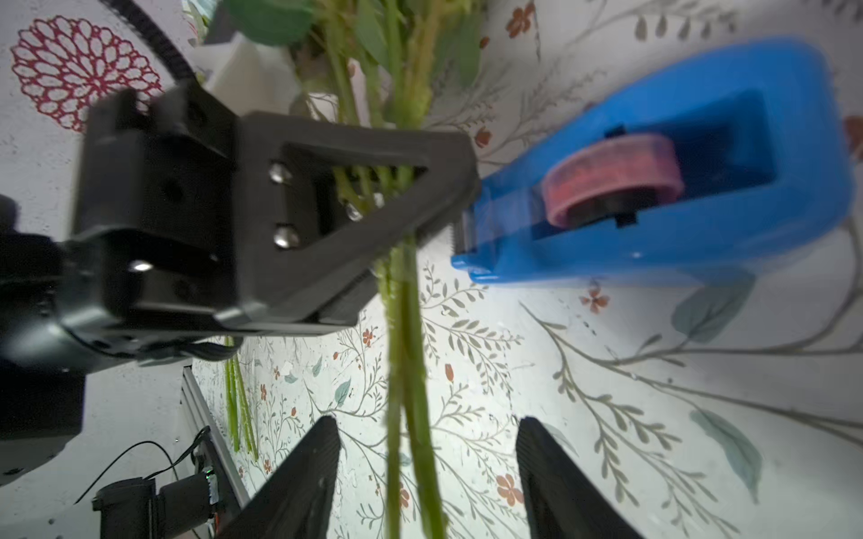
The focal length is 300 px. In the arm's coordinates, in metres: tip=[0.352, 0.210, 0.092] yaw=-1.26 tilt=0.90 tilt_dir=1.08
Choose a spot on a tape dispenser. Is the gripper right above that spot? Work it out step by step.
Tape dispenser: at (678, 233)
Where the gripper would land: (532, 388)
Offset right in the image ≈ 0.063 m
Offset up in the image ≈ 0.056 m
Image right, in the arm's axes = (cos(yaw), sin(yaw)) = (cos(-1.26), sin(-1.26)) = (0.306, -0.952)
Image up, in the arm's axes = (-sin(yaw), cos(yaw)) = (0.952, 0.306)
Move = offset right × image right + offset up × image up = 0.063 × (0.306, -0.952) + 0.056 × (0.952, 0.306) = (0.073, -0.043) m
Goal = tip + move = (0.352, 0.210) + (0.073, -0.043) = (0.425, 0.167) m
Distance to move = √(0.073² + (-0.043)²) = 0.085 m
Lined up (within 0.02 m)? 0.085 ≥ 0.02, so no
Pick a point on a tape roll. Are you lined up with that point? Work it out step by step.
Tape roll: at (612, 176)
Where the gripper would land: (532, 388)
Offset right in the image ≈ 0.051 m
Offset up in the image ≈ 0.072 m
Image right, in the arm's axes = (cos(yaw), sin(yaw)) = (cos(-1.26), sin(-1.26)) = (0.306, -0.952)
Image up, in the arm's axes = (-sin(yaw), cos(yaw)) = (0.952, 0.306)
Move = offset right × image right + offset up × image up = 0.051 × (0.306, -0.952) + 0.072 × (0.952, 0.306) = (0.084, -0.027) m
Goal = tip + move = (0.352, 0.210) + (0.084, -0.027) = (0.436, 0.183) m
Distance to move = √(0.084² + (-0.027)²) = 0.088 m
Lined up (within 0.02 m)? 0.088 ≥ 0.02, so no
